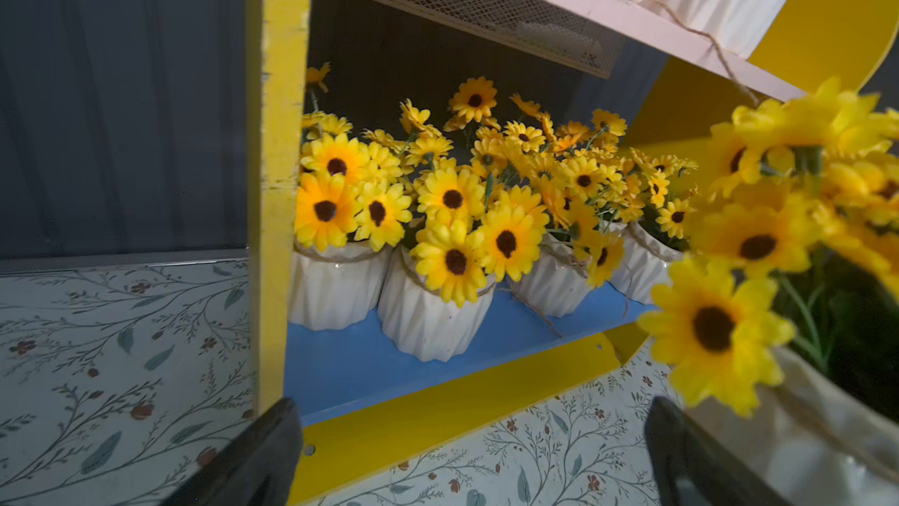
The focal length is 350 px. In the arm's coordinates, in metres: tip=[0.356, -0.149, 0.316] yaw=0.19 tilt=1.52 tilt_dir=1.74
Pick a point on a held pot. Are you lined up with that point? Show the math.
Held pot: at (839, 444)
Going straight down, the gripper lands: below the image
Error right in the image ≈ 0.115 m
Error up in the image ≈ 0.002 m
Image right, in the arm's axes = (cos(yaw), sin(yaw)) = (cos(0.19), sin(0.19)) = (0.982, 0.189)
Image up, in the arm's axes = (-sin(yaw), cos(yaw)) = (-0.189, 0.982)
Move = error right * image right + error up * image up = 0.115 * (0.982, 0.189) + 0.002 * (-0.189, 0.982) = (0.113, 0.024) m
Target = tip + move = (0.356, -0.149) + (0.113, 0.024) = (0.469, -0.125) m
Length of the move = sqrt(0.113^2 + 0.024^2) = 0.116 m
Lined up (within 0.02 m)? 0.116 >= 0.02, so no
